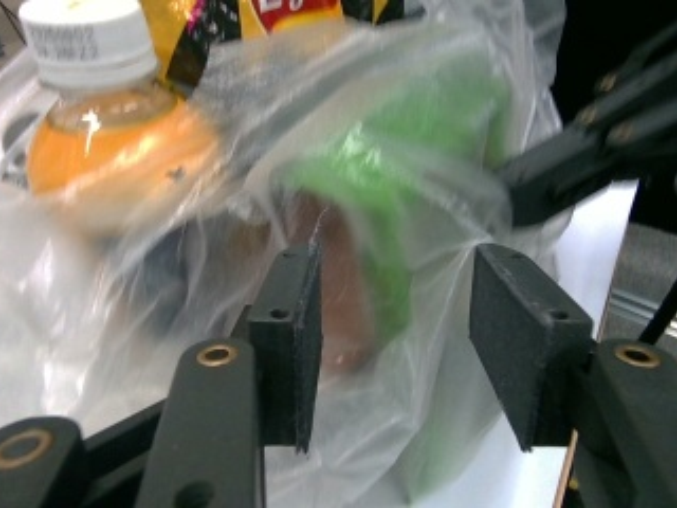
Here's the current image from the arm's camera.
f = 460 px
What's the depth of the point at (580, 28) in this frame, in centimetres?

89.5 centimetres

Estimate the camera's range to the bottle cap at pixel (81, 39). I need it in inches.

4.6 inches

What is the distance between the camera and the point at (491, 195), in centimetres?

16.3 centimetres

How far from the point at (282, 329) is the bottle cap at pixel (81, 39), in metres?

0.097 metres

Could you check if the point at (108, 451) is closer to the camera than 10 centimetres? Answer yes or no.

Yes

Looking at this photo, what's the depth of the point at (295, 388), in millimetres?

76 millimetres

